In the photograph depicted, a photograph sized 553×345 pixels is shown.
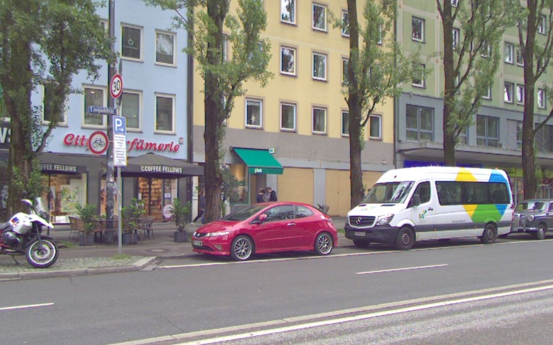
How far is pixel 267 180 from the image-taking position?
26.6 metres

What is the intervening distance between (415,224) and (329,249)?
3.21 metres

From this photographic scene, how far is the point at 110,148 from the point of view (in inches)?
470

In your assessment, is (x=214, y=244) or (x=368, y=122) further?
(x=368, y=122)

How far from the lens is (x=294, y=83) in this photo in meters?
27.8

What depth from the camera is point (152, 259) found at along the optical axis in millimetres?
11373

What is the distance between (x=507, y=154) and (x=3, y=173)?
111ft

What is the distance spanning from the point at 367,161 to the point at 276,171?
6.73 m

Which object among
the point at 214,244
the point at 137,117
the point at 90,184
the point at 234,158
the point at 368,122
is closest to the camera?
the point at 214,244

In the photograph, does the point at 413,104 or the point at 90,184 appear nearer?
the point at 90,184

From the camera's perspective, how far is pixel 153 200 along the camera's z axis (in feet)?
87.3

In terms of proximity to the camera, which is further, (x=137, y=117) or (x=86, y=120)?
(x=137, y=117)

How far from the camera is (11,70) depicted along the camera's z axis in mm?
13002

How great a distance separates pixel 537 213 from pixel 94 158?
59.7 ft

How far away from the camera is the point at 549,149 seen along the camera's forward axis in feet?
130

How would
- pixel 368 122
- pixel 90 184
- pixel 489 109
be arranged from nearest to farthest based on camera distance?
pixel 90 184 < pixel 368 122 < pixel 489 109

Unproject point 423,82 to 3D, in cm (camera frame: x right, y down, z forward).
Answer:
(966, -571, 3429)

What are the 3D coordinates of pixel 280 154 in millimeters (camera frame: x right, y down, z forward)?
(160, -940, 27023)

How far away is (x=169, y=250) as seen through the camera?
1314cm

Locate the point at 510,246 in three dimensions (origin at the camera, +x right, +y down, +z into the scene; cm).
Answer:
(694, 214, 1560)

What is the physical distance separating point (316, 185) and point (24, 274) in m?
20.7

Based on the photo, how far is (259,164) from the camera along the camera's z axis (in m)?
24.3

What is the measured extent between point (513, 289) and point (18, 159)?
12.8 m
